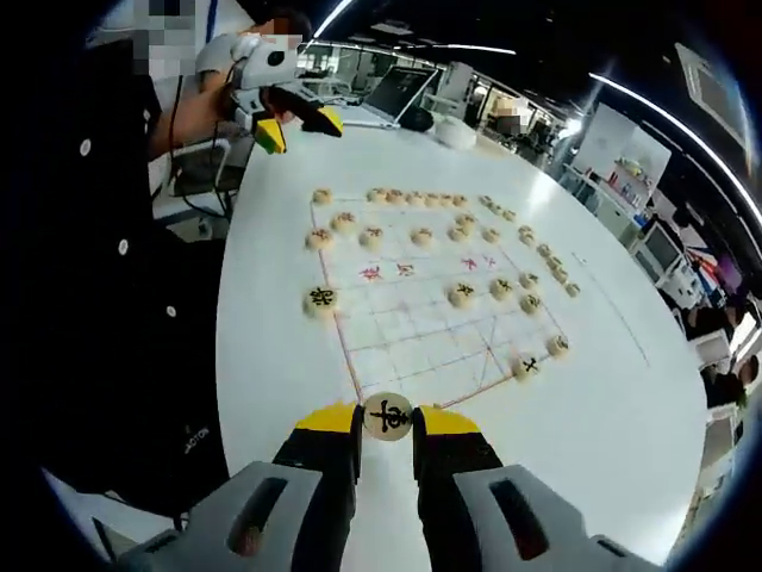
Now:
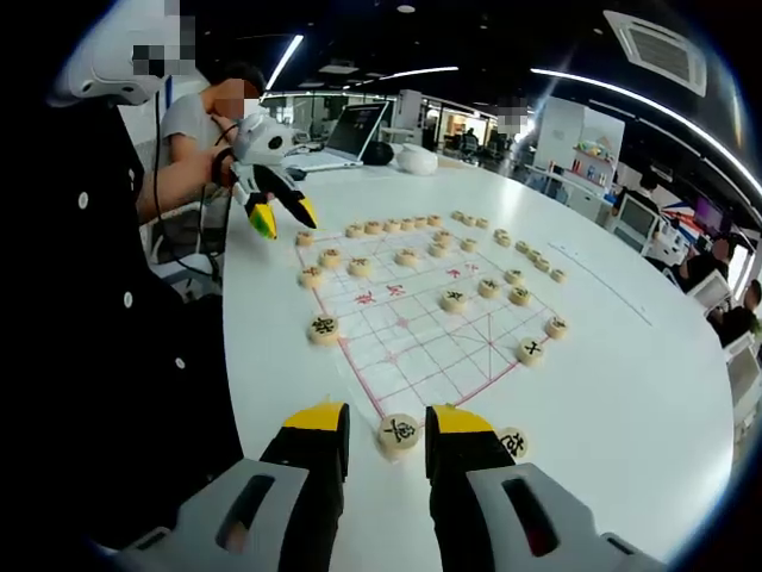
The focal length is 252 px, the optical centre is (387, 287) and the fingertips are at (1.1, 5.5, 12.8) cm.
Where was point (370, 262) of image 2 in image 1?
[385, 235]
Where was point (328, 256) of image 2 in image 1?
[341, 220]
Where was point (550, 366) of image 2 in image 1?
[544, 385]
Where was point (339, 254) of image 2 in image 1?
[354, 220]
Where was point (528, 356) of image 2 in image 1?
[523, 373]
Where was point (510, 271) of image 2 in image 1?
[527, 274]
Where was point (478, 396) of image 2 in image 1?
[465, 402]
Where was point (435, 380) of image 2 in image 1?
[425, 377]
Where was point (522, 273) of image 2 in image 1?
[538, 279]
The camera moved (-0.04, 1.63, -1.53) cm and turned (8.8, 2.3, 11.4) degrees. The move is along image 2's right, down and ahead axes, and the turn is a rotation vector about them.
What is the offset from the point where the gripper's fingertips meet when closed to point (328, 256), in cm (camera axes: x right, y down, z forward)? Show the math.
Same point in image 1: (341, 220)
Lens distortion: too large to triangulate
Depth by eye: about 29.0 cm
Right of the camera: about -7.0 cm
Down from the camera: about -3.7 cm
From the fingertips = (right, down, depth) - fingertips = (-7.0, -3.7, 29.0) - (1.1, 5.5, 12.8) = (-8.1, -9.2, 16.2) cm
Between the fingers? no
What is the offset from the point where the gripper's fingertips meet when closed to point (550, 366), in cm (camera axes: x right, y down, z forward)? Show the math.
Same point in image 1: (544, 385)
Lens distortion: large, but it has little effect on this depth
Without the rotation = (544, 385) rotated by (-8.8, -2.3, -11.4) degrees = (560, 395)
Shift in y = 395 - 366 = 29 px
Pixels from centre = 395 - 287 = 108 px
Depth = (focal length * move down - pixels from centre * move ahead) / shift = (252 * 1.63 - 108 * (-1.53)) / 29 = (410.76 - (-165.24)) / 29 = 576 / 29 = 19.9 cm
Right of the camera: about 15.9 cm
Down from the camera: about 7.7 cm
From the fingertips = (right, down, depth) - fingertips = (15.9, 7.7, 19.9) - (1.1, 5.5, 12.8) = (14.8, 2.2, 7.1) cm
Between the fingers? no
